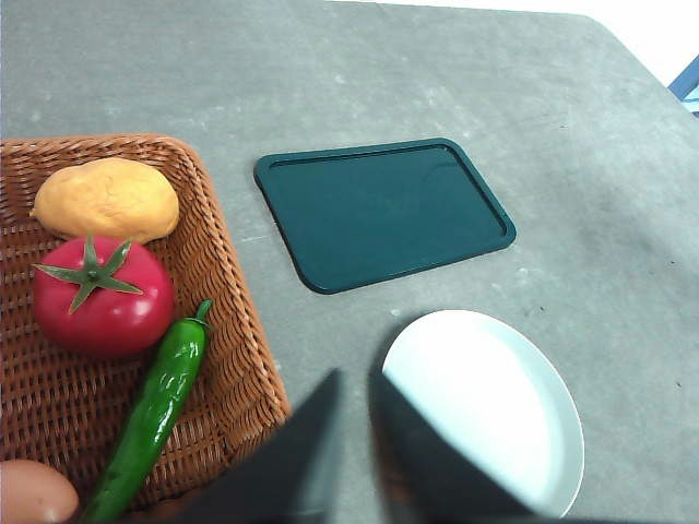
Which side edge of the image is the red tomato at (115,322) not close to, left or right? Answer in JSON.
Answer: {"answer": "right"}
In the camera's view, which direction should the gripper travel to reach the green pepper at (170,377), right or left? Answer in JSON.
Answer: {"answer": "left"}
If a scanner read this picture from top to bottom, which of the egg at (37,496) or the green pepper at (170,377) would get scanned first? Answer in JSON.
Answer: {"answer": "the green pepper"}
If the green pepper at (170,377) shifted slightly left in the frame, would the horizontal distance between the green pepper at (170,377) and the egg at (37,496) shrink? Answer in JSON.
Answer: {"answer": "yes"}
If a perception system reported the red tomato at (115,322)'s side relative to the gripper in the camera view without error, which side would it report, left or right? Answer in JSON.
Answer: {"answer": "left"}
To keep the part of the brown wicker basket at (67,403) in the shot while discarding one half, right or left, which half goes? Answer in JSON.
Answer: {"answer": "right"}
